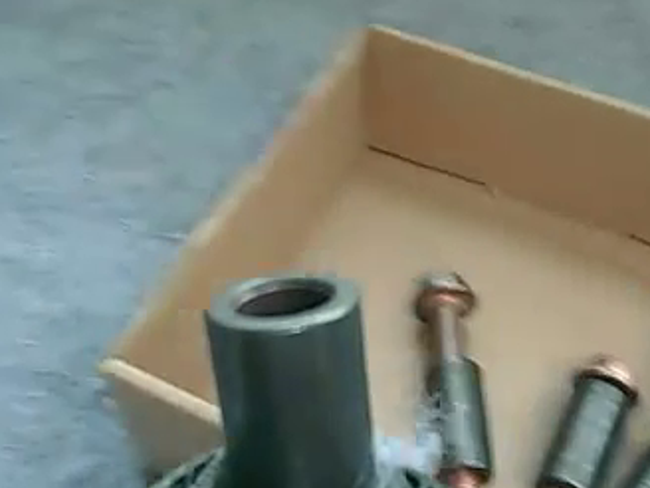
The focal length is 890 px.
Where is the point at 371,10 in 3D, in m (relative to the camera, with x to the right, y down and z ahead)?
(0.020, -0.098, 0.385)

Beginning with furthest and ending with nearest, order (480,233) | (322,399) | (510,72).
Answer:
(480,233) > (510,72) > (322,399)

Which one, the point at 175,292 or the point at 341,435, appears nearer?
the point at 341,435

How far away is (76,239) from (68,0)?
0.452 ft

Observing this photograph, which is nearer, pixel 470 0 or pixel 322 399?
pixel 322 399

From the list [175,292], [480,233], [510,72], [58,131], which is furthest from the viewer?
[58,131]

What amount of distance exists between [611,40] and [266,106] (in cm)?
14.3

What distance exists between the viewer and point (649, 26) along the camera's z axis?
372mm

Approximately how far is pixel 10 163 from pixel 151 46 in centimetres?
8.0

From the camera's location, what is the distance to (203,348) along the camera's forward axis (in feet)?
0.84

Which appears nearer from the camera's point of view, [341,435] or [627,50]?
[341,435]

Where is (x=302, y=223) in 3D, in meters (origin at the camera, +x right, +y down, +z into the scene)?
(-0.008, -0.007, 0.299)

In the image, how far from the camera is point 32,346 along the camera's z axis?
0.28m

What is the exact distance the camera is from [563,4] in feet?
1.26

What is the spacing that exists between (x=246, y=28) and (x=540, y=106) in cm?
15.2

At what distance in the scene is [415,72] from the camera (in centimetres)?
28.9

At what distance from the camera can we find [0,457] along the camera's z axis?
10.02 inches

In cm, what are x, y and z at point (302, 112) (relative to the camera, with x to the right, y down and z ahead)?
(-0.7, -4.0, 27.7)

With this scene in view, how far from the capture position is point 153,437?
22.6 centimetres

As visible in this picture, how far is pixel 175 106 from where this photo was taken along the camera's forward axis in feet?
1.16

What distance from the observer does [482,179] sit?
1.001 ft
